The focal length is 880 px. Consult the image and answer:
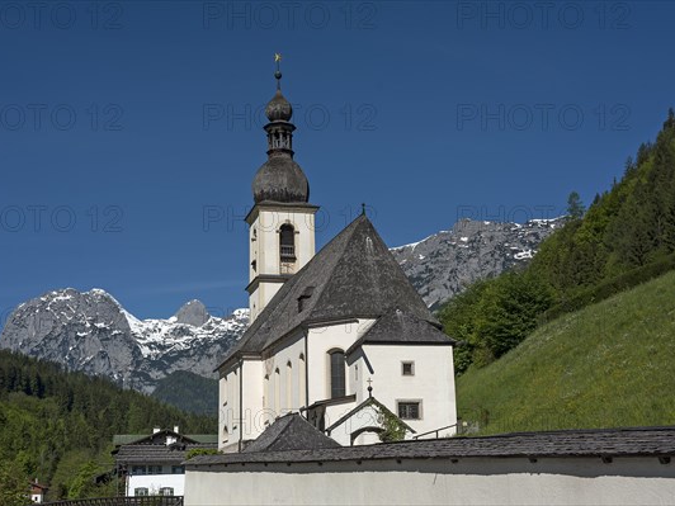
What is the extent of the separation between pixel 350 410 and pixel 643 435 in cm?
2340

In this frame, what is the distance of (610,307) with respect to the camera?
46.4m

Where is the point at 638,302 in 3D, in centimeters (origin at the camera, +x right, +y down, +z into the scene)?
(1471, 242, 4330)

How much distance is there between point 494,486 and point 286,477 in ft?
26.4

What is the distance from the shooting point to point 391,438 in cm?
3060

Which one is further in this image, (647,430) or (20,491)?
(20,491)

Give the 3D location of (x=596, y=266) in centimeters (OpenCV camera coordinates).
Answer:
(2337, 126, 7984)

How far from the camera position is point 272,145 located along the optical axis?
58.2 m

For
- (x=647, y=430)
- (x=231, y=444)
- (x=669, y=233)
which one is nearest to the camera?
(x=647, y=430)

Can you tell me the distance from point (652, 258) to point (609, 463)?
60108 mm

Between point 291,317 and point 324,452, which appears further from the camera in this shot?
point 291,317

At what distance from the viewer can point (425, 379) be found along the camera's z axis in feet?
107

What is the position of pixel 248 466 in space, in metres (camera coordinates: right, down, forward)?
(-2.19, 5.21, 21.57)

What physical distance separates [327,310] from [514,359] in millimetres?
15158

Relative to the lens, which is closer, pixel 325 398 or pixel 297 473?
pixel 297 473

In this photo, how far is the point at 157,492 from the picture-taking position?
69466 millimetres

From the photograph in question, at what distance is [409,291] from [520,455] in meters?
27.3

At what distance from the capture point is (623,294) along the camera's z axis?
49.1 meters

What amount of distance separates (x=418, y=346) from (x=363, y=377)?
7.64 feet

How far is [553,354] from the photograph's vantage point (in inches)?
1704

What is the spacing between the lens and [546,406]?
1353 inches

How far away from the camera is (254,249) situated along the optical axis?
58.4 m

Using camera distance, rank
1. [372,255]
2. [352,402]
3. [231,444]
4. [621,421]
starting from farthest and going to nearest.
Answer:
[231,444]
[372,255]
[352,402]
[621,421]
